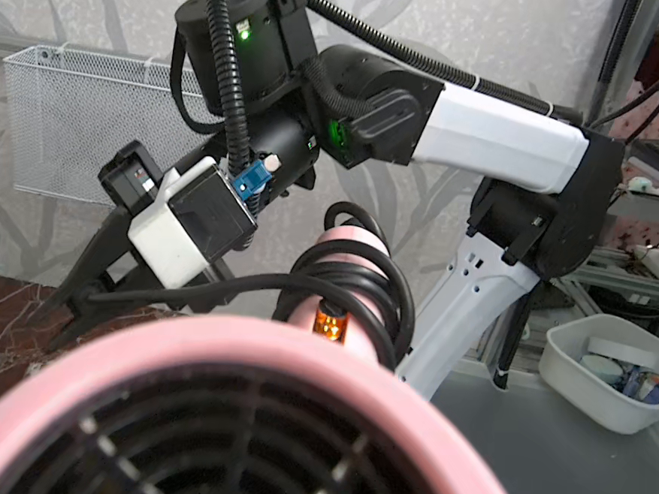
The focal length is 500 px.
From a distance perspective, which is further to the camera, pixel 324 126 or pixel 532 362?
pixel 532 362

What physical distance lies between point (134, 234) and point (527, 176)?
0.361m

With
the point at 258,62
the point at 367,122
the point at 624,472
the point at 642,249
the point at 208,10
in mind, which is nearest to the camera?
the point at 208,10

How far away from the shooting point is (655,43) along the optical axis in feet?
2.350

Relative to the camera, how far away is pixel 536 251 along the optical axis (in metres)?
0.504

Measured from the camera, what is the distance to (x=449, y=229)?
32.63 inches

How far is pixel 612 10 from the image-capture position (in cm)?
70.0

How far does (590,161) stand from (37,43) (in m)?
0.695

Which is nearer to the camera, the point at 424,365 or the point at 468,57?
the point at 424,365

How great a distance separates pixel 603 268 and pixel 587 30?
69.4 centimetres

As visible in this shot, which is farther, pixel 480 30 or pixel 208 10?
pixel 480 30

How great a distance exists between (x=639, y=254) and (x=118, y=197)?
1354 mm

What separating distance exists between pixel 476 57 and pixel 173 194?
620 millimetres

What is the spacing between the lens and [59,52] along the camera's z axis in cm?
64.7

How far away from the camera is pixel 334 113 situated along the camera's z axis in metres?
0.313

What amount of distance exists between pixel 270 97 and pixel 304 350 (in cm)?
24.3

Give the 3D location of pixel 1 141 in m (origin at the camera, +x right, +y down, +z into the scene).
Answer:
(-0.535, -0.160, 0.728)

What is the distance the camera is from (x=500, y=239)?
20.35 inches

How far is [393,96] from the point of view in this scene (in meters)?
0.325

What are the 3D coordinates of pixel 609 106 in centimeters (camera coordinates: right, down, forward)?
(34.4, -17.2, 71.9)

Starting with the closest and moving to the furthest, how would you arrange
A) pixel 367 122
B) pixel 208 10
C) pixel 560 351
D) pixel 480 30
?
pixel 208 10 → pixel 367 122 → pixel 480 30 → pixel 560 351

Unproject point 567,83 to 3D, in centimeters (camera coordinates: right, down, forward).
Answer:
(30.6, -20.7, 73.9)

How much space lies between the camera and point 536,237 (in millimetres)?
494
